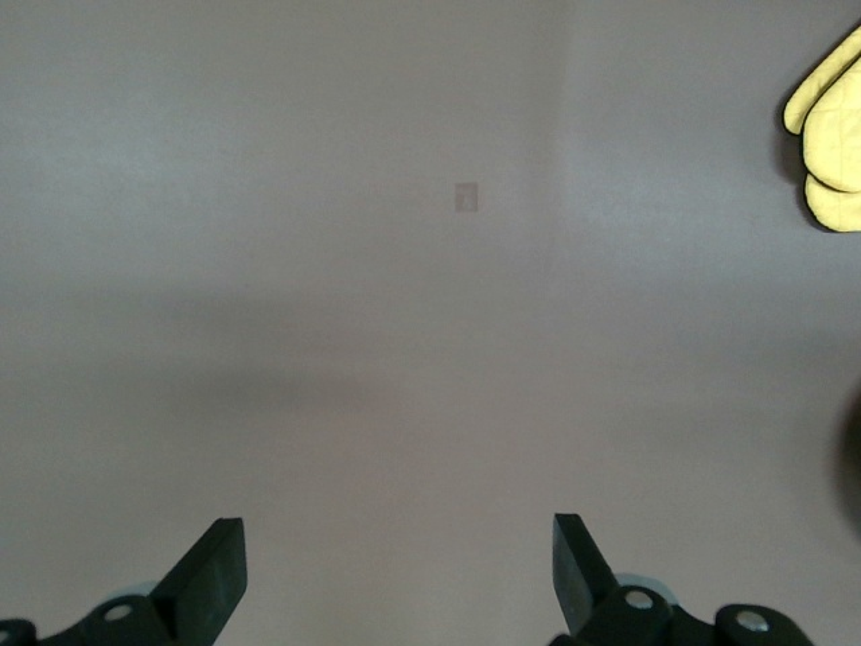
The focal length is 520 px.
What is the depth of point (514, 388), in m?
0.571
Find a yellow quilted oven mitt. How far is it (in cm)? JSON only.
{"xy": [836, 209], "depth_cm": 52.1}
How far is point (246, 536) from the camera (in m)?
0.602
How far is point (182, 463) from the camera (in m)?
0.587
